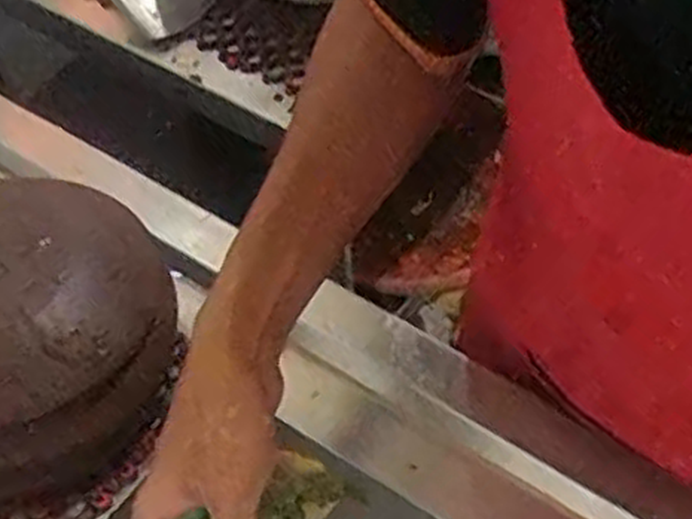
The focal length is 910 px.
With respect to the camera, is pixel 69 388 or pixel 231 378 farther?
pixel 69 388

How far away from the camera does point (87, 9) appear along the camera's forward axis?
99.5 cm

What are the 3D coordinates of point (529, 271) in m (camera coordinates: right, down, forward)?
(0.103, 0.008, 0.512)

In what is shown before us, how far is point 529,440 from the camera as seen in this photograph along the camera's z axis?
0.549m

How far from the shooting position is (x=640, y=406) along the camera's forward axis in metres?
0.487

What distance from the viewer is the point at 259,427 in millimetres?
411

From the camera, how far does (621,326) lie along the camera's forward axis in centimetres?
45.6

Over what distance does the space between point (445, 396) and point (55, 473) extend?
9.54 inches

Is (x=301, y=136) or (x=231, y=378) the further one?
(x=301, y=136)

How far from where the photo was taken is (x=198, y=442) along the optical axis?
409 mm

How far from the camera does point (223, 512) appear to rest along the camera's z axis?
402mm

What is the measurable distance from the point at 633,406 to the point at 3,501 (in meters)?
0.375

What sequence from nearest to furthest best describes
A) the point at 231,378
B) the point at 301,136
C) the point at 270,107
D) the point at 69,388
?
the point at 231,378, the point at 301,136, the point at 69,388, the point at 270,107

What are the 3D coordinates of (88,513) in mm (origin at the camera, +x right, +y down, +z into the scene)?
(-158, 156, 546)

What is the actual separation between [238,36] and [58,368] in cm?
36.3

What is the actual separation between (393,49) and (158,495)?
0.241 metres

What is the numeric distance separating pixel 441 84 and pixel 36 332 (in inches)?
10.41

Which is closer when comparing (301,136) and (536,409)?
(301,136)

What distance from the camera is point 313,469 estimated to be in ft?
1.504

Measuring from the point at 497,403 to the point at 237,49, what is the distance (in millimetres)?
381

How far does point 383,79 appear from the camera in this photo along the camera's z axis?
1.489 ft

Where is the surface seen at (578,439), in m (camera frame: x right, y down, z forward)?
(0.141, 0.110, 0.545)

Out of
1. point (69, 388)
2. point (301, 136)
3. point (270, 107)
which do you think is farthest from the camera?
point (270, 107)
